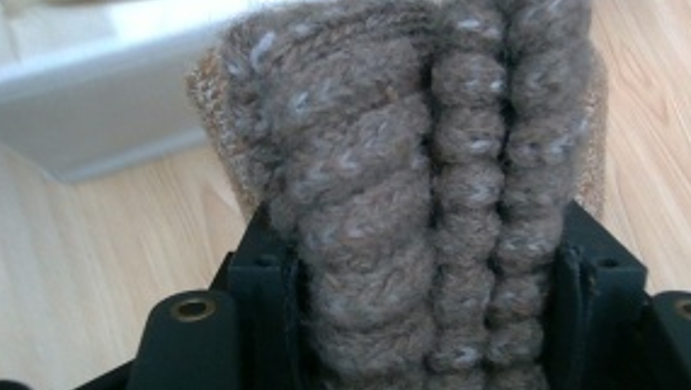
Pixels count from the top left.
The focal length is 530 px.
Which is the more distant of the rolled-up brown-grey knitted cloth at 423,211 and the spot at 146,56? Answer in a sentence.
That's the spot at 146,56.

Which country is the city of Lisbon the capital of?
Lisbon is the capital of Portugal.

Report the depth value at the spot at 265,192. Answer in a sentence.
Its depth is about 3.5 inches.

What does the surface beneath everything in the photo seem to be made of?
It seems to be made of light-coloured wood or a wood-look laminate.

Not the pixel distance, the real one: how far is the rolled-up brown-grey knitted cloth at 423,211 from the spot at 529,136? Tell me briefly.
Roughly 0.8 inches in a straight line.

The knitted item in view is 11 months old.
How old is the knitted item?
The knitted item is 11 months old.

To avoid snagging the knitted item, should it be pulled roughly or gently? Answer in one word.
Gently

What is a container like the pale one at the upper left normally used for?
Storing or holding things

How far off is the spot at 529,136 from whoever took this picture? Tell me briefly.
Looks like 3.0 inches.

